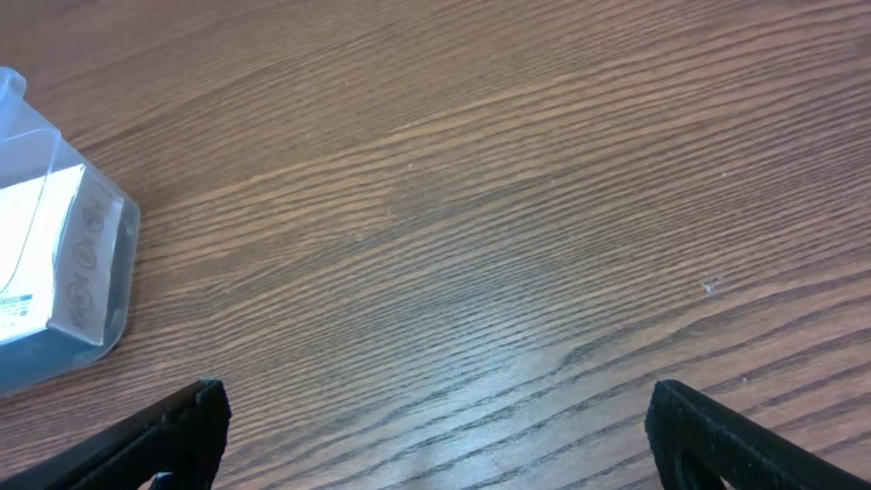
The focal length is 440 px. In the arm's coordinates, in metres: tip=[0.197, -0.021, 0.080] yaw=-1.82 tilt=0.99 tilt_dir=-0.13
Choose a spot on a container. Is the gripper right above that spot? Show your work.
Container: at (68, 213)
Where the gripper would land: (475, 453)
Gap right in the image ≈ -0.205 m
Gap up in the image ≈ 0.113 m
Image right, in the arm's axes = (cos(yaw), sin(yaw)) = (cos(-1.82), sin(-1.82)) = (-0.247, -0.969)
Image up, in the arm's axes = (-sin(yaw), cos(yaw)) = (0.969, -0.247)
Move = gap right × image right + gap up × image up = -0.205 × (-0.247, -0.969) + 0.113 × (0.969, -0.247) = (0.160, 0.171) m
New position = tip + move = (0.197, -0.021) + (0.160, 0.171) = (0.357, 0.150) m
Distance to move = √(0.160² + 0.171²) = 0.234 m
Lined up (within 0.02 m)? 0.234 ≥ 0.02, so no
